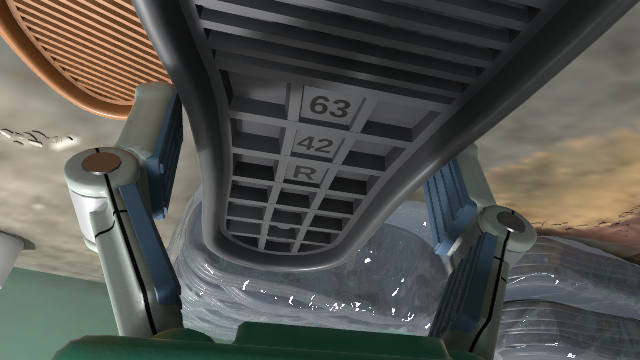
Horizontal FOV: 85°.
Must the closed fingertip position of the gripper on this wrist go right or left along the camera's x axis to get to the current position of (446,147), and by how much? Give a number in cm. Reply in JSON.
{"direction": "right", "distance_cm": 4.1}

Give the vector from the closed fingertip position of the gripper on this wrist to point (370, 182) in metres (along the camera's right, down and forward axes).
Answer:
(0.024, 0.013, 0.022)

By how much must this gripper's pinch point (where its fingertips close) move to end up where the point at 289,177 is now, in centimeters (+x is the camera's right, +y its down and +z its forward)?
(-1.0, 1.1, 2.0)

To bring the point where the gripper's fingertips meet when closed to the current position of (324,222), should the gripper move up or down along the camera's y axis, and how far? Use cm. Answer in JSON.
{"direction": "down", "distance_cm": 3.4}

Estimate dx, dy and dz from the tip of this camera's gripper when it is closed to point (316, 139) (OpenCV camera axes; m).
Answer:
(0.001, -0.002, -0.003)

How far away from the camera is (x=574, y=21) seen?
75mm

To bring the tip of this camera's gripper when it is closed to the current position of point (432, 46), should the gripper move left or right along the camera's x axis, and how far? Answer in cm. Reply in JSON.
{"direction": "right", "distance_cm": 3.1}

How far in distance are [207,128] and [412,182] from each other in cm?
7.1

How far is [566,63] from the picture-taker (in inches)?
3.13

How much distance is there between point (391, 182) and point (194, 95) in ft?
0.258

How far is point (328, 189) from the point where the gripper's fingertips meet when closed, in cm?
2.9

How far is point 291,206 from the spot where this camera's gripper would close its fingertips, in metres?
0.046

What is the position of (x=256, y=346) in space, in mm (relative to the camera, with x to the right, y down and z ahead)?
(-8, 21, 45)

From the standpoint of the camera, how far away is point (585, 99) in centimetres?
23.1

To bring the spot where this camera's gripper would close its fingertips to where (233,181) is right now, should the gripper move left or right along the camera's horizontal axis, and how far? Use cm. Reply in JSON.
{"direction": "left", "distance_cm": 3.6}

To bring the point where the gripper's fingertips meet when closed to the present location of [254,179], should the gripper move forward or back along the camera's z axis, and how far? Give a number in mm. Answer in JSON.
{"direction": "forward", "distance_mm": 19}

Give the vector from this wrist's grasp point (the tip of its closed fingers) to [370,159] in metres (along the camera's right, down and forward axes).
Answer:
(0.022, 0.004, 0.010)

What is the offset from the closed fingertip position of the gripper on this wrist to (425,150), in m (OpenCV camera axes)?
(0.038, 0.002, -0.008)

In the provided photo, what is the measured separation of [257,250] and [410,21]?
0.163 meters

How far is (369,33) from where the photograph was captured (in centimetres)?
8.6
